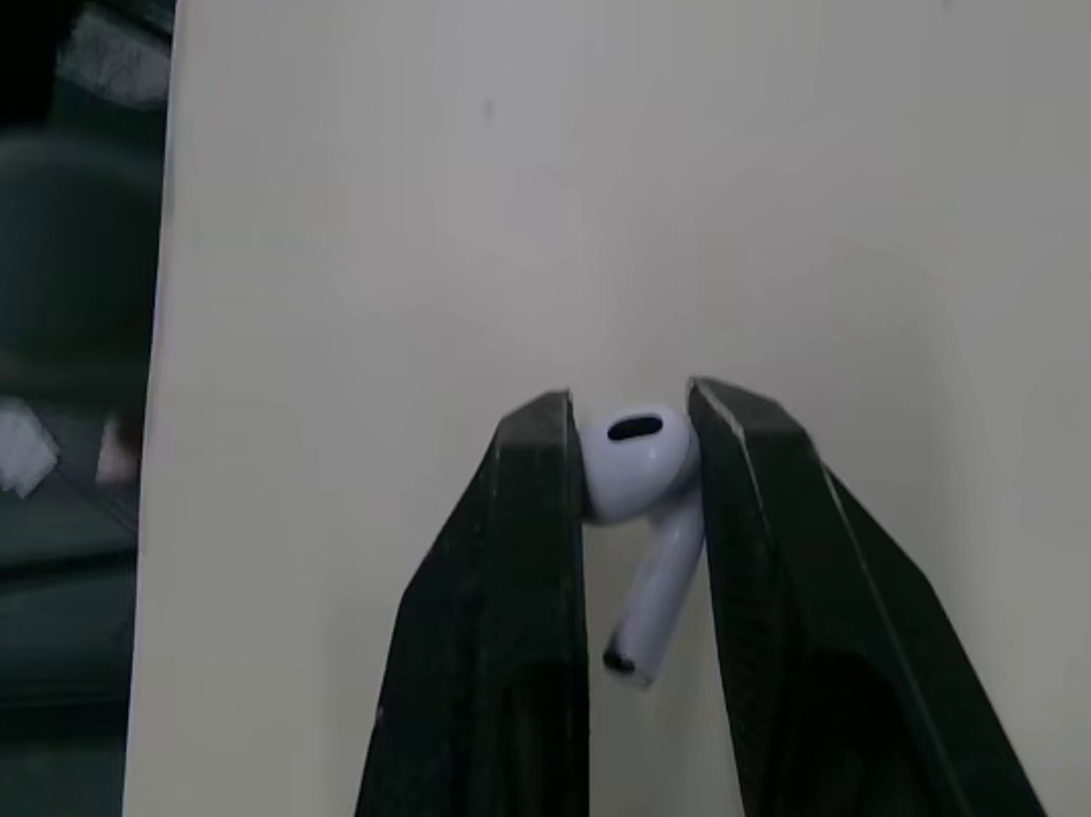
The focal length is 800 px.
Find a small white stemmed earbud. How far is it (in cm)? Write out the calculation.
Pixel: (641, 455)
Edges: (637, 409), (654, 675)
Size in pixels = sqrt((654 - 637)^2 + (675 - 409)^2) = 267 px
Real size ≈ 2.9 cm
Depth = focal length * real size / size in pixels = 800 * 2.9 / 267 = 8.7 cm
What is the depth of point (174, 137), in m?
0.15
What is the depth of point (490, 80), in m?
0.14
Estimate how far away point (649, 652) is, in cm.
8.4
